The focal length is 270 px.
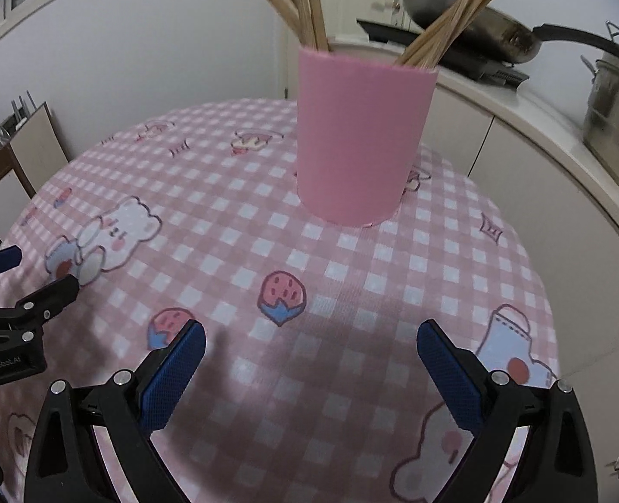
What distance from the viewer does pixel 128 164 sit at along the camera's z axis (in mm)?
221

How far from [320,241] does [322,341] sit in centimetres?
6.4

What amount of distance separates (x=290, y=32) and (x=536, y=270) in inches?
59.89

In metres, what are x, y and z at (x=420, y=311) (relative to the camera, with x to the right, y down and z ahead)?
(0.062, 0.034, 0.138)

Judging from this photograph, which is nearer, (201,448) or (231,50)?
(201,448)

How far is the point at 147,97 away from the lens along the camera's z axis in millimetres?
1051

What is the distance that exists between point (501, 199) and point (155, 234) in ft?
1.28

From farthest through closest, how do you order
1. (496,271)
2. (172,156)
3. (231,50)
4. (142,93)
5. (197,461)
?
1. (231,50)
2. (142,93)
3. (172,156)
4. (496,271)
5. (197,461)

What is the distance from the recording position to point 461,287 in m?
0.15

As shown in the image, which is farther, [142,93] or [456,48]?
[142,93]

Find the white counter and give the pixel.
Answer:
(527,110)

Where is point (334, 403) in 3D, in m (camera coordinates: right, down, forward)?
(0.012, 0.070, 0.109)

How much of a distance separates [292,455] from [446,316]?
11.0cm

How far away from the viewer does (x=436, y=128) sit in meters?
0.33

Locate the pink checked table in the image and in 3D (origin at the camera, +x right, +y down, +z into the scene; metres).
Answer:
[397,278], at (0.052, 0.016, 0.152)

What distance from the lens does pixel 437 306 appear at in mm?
140

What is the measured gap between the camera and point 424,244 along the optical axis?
168mm

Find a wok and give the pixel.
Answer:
(494, 34)

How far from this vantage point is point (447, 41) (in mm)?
98

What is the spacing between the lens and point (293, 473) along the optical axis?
0.09 m

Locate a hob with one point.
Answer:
(471,65)
